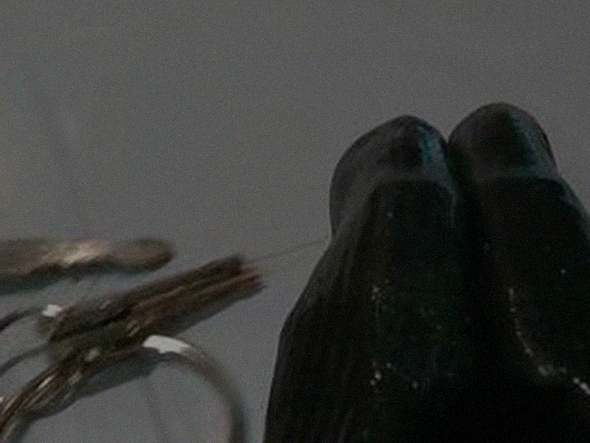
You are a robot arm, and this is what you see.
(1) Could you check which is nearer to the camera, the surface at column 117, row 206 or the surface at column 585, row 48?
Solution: surface at column 117, row 206
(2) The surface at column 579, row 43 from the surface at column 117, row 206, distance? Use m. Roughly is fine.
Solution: 0.15
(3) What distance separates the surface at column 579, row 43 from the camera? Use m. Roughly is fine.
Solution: 0.24
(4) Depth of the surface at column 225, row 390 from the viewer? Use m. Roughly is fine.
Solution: 0.15
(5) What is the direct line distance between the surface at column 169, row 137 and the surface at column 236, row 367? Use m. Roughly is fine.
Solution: 0.08
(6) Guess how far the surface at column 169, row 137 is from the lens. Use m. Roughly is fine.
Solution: 0.21
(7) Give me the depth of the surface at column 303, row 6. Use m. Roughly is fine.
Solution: 0.27
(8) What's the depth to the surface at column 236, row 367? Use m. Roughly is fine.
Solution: 0.16
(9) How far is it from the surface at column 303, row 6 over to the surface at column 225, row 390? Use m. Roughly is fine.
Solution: 0.15
